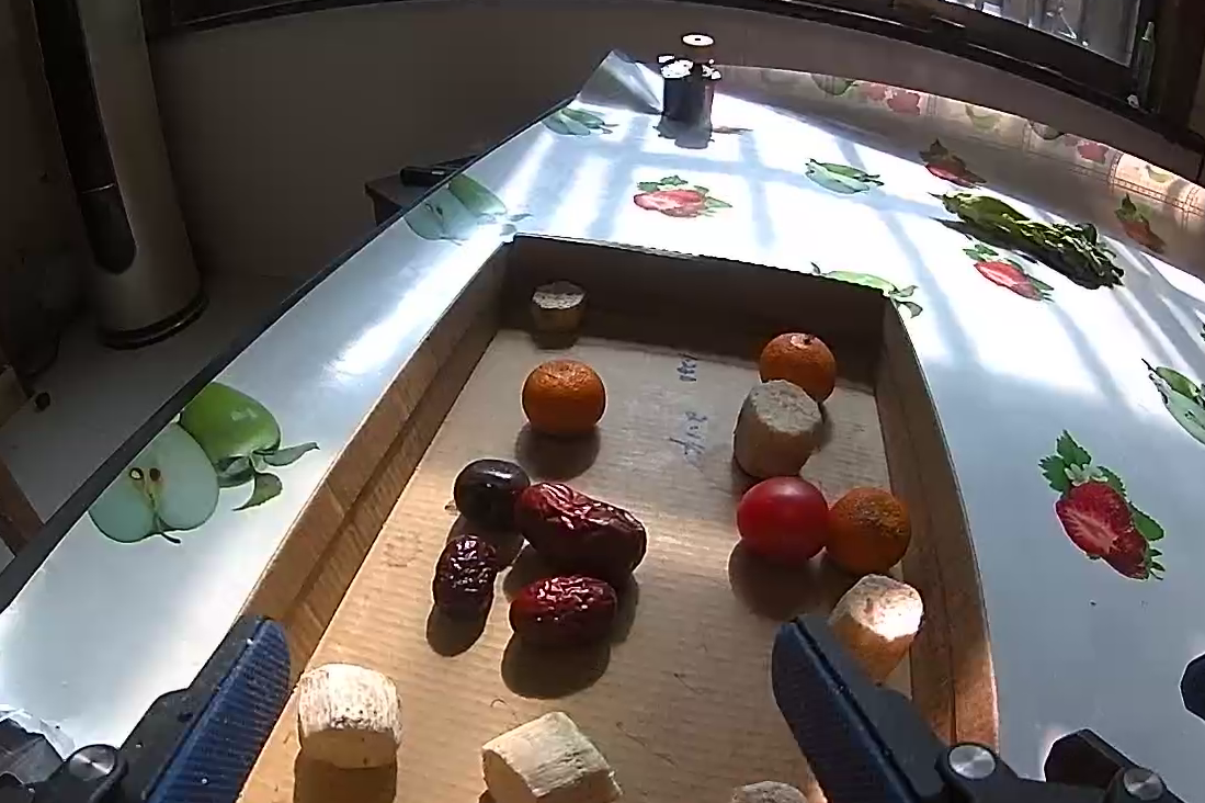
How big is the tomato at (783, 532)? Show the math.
Real size ≈ 2.8 cm
Edge pixels: (783, 477), (783, 562)
Size in the image = 562 − 477 = 85 px
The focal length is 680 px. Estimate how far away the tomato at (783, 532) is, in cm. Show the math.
Depth = focal length × real size ÷ size in the image = 680 × 2.8 ÷ 85 = 22.4 cm
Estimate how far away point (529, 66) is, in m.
1.310
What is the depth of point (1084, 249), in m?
0.412
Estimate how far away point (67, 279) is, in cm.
160.4
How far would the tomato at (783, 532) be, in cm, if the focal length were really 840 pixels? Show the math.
Depth = focal length × real size ÷ size in the image = 840 × 2.8 ÷ 85 = 27.7 cm
